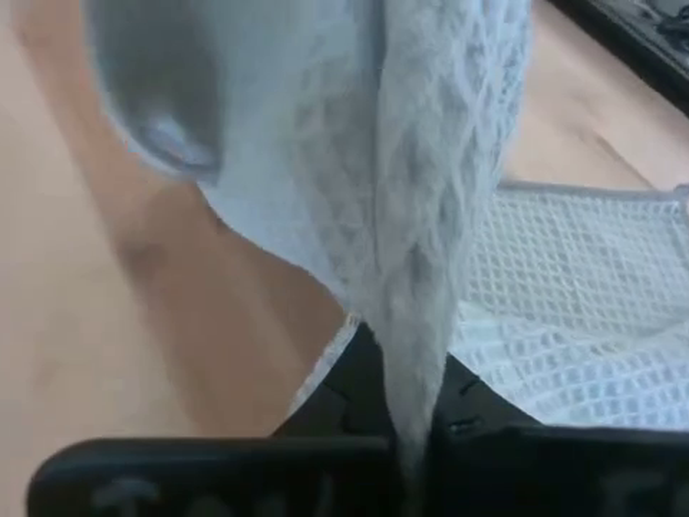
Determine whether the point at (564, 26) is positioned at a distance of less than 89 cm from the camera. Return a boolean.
True
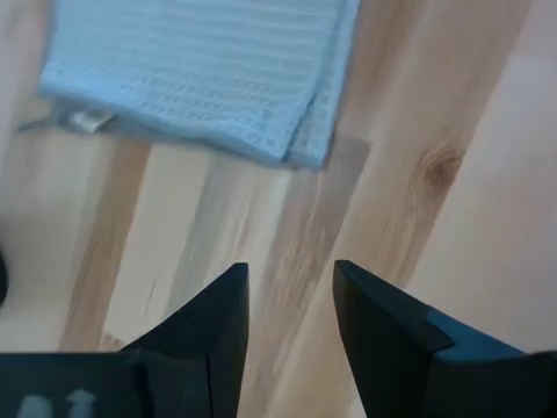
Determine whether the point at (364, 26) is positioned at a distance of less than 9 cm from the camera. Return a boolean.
False
